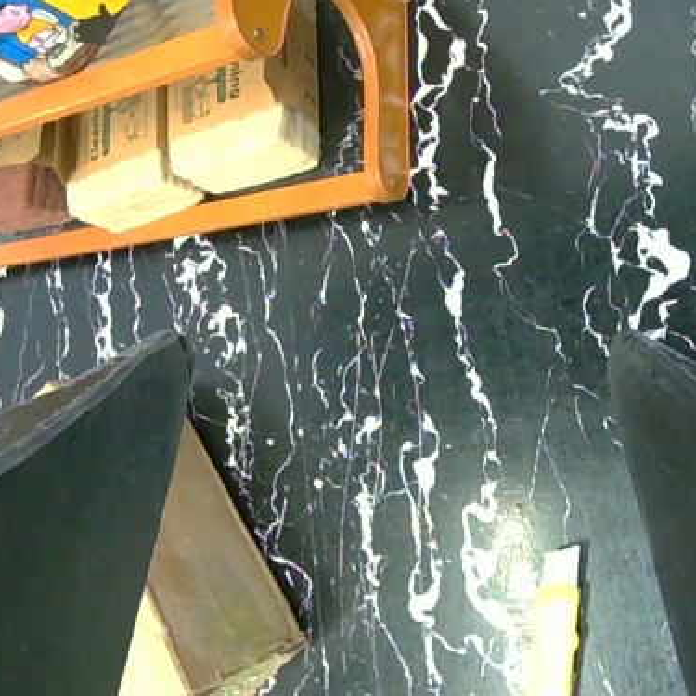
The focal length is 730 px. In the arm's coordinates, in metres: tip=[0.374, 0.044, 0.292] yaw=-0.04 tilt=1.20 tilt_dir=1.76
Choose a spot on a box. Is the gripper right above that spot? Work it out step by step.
Box: at (214, 630)
Going straight down, the gripper lands at: (672, 413)
Offset right in the image ~ -0.250 m
Offset up in the image ~ -0.118 m
Image right, in the arm's axes = (cos(yaw), sin(yaw)) = (cos(-0.04), sin(-0.04)) = (0.999, -0.040)
Image up, in the arm's axes = (-sin(yaw), cos(yaw)) = (0.040, 0.999)
Move = offset right * image right + offset up * image up = -0.250 * (0.999, -0.040) + (-0.118) * (0.040, 0.999) = (-0.254, -0.108) m
Target = tip + move = (0.374, 0.044) + (-0.254, -0.108) = (0.120, -0.064) m
Distance to move = sqrt((-0.254)**2 + (-0.108)**2) = 0.276 m
Lined up (within 0.02 m)? 0.276 >= 0.02, so no
